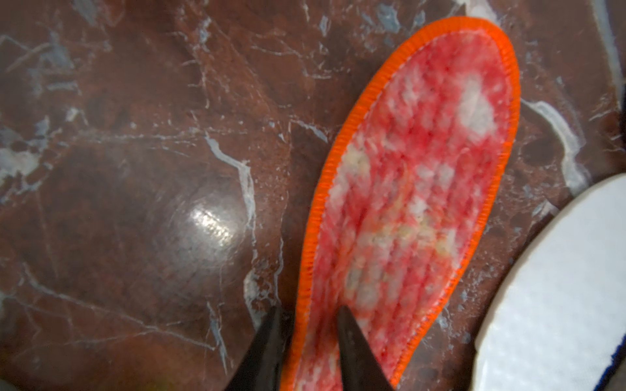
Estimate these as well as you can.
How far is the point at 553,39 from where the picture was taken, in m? 0.094 m
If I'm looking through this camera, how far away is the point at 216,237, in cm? 8.9 cm
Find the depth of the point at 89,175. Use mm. 81 mm
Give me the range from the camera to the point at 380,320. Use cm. 9.4 cm
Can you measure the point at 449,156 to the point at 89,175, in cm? 13.8 cm
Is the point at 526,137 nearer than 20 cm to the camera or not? yes
